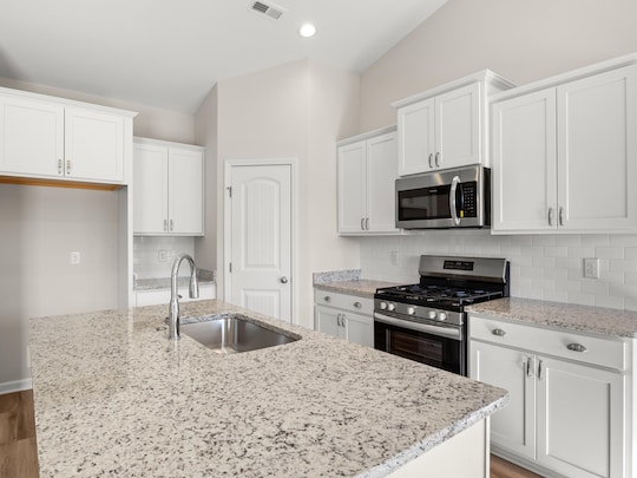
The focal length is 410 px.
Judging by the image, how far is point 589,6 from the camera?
258 centimetres

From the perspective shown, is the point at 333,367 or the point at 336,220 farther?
the point at 336,220

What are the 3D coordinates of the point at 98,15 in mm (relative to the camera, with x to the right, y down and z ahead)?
(-1567, -1587, 2897)

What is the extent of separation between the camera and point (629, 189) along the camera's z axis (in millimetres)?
2133

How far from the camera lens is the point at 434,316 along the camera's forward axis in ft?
8.79

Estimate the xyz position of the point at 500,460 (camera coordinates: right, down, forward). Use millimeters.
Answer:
(1065, 1297, 2439)

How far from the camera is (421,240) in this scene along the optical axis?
3.60 metres

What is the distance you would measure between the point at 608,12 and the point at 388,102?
1.80m

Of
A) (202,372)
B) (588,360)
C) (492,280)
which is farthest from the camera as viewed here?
(492,280)

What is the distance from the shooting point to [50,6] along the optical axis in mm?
2730

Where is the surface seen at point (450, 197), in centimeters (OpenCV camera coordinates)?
(89, -28, 280)

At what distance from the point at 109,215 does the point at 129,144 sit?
2.84 ft

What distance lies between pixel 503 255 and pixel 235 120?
262 cm

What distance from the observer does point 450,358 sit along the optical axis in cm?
259

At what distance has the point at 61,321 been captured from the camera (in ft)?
6.61

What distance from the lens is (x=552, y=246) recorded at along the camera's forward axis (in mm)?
2734

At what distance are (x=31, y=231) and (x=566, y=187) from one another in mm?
4158

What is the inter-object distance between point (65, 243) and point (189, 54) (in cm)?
206

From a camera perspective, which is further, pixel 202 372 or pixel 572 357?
pixel 572 357

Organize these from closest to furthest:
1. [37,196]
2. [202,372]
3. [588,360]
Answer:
[202,372] → [588,360] → [37,196]

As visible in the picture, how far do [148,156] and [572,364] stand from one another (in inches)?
145

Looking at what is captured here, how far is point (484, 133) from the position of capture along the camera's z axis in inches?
106

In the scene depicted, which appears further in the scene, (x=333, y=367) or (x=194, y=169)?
(x=194, y=169)
